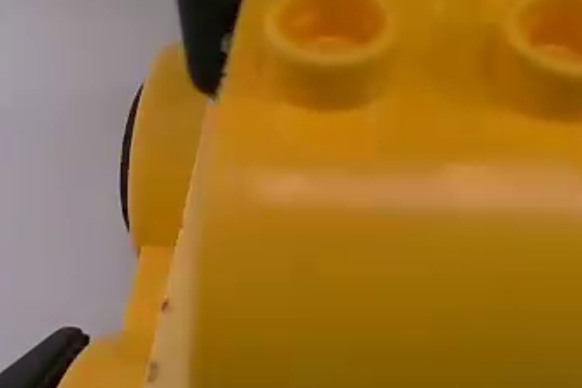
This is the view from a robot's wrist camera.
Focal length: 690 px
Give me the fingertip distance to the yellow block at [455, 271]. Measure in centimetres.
6.0

